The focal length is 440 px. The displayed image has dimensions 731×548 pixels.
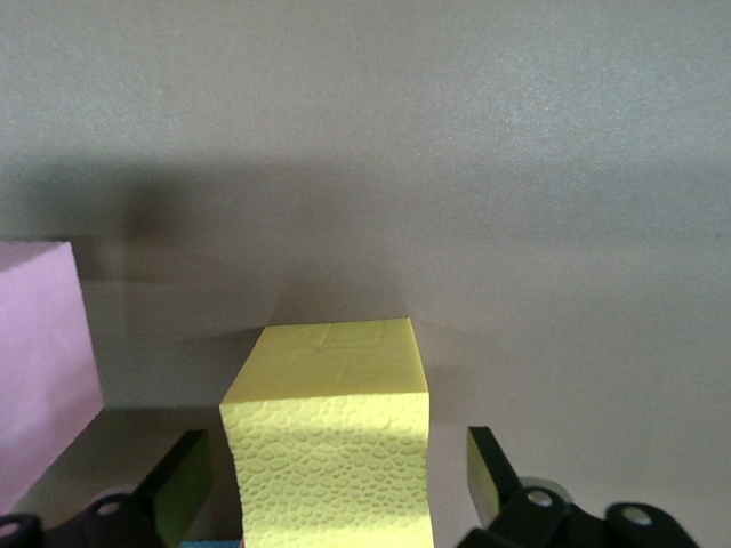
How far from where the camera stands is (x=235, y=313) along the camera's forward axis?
180 millimetres

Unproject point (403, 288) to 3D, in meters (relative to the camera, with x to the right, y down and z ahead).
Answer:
(0.014, 0.005, 0.179)

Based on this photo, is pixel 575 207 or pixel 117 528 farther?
pixel 575 207

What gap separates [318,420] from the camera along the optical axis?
124 mm

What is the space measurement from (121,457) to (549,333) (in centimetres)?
19.6

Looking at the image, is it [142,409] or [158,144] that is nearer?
[158,144]

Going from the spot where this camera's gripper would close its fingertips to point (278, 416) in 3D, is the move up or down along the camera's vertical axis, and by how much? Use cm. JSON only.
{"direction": "up", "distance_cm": 2.0}

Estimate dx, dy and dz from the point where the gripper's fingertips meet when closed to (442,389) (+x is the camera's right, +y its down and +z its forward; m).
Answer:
(0.043, -0.010, 0.027)

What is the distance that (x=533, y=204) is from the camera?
0.559ft

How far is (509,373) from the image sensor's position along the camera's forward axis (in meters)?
0.189

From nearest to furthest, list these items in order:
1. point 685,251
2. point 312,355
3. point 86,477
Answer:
point 312,355, point 685,251, point 86,477

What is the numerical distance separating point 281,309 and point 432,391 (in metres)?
0.073

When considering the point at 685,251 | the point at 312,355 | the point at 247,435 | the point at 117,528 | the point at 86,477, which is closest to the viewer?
the point at 117,528

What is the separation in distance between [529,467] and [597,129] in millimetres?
148

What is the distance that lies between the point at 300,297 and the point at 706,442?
0.194 metres

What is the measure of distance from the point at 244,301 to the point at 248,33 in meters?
0.099

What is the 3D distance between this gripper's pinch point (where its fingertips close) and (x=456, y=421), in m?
0.059

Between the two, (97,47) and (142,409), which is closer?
(97,47)

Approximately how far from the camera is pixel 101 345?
0.184m

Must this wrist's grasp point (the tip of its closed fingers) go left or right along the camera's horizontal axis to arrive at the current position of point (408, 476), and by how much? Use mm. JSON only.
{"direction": "right", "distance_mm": 22}

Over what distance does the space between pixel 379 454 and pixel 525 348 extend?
90mm

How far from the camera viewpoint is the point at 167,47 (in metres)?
0.155

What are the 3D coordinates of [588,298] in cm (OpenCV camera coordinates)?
(9.1, 0.9, 18.0)

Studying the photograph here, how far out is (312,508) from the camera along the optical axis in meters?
0.130

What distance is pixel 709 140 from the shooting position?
0.540 feet

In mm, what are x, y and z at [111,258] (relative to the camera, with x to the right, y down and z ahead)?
(-102, -7, 174)

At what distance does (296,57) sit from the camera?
156 mm
